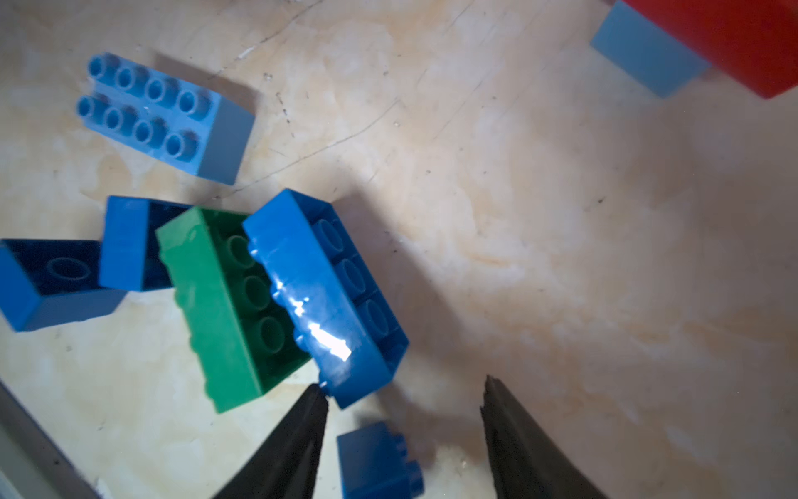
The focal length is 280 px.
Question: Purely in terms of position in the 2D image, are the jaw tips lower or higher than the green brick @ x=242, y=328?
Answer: Lower

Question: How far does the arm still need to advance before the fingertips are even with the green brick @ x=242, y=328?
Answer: 0.9 centimetres

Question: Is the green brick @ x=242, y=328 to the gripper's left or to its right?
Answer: Left

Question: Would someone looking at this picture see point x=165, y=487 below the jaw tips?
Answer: Yes

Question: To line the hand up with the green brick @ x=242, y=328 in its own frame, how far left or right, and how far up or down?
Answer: 5.4 centimetres left / 2.3 centimetres up

